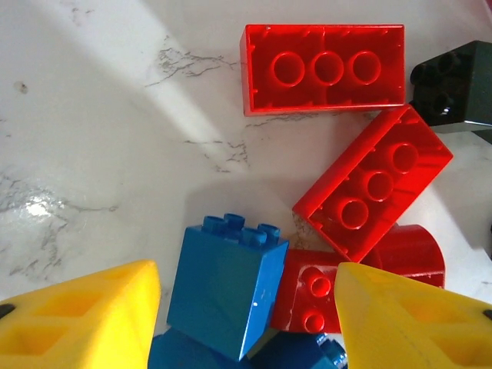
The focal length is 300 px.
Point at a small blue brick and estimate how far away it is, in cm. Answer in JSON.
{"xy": [173, 350], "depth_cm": 11.7}
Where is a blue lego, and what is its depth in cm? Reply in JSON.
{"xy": [231, 261], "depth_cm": 10.2}
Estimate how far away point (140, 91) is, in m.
0.127
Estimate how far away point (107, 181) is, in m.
0.129
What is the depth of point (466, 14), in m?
0.146
